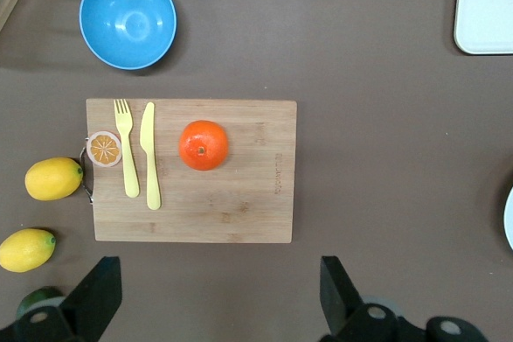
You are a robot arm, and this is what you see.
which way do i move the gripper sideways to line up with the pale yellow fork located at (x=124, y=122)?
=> left
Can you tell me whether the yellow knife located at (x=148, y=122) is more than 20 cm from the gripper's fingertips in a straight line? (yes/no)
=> yes
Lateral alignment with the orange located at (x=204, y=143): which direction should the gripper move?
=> left
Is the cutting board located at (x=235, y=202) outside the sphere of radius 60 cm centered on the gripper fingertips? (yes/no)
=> no
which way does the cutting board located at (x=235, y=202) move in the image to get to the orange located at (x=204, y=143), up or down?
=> up
